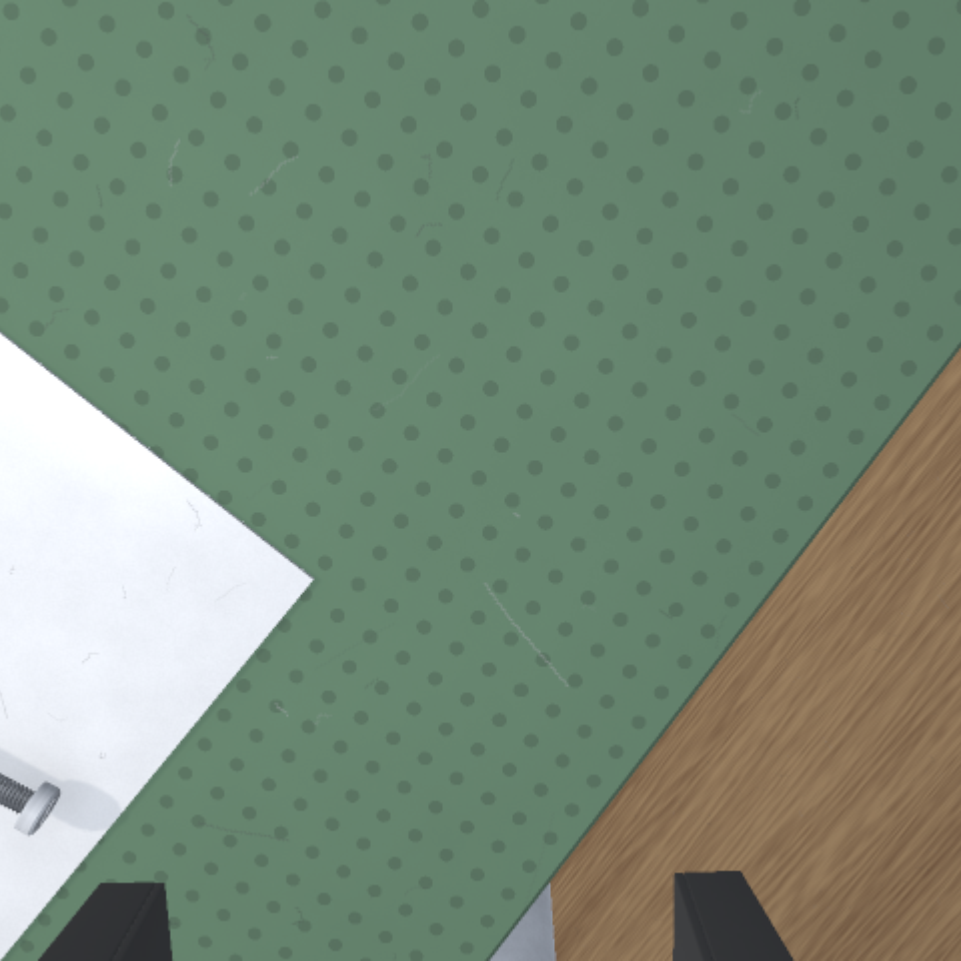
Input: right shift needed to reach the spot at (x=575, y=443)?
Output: yes
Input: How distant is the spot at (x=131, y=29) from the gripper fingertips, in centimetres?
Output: 24.1 cm
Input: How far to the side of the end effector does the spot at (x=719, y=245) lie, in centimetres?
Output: right: 7.2 cm
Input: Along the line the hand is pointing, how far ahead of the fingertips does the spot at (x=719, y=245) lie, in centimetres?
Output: 16.3 cm
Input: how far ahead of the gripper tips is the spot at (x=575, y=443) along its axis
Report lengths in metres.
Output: 0.163 m
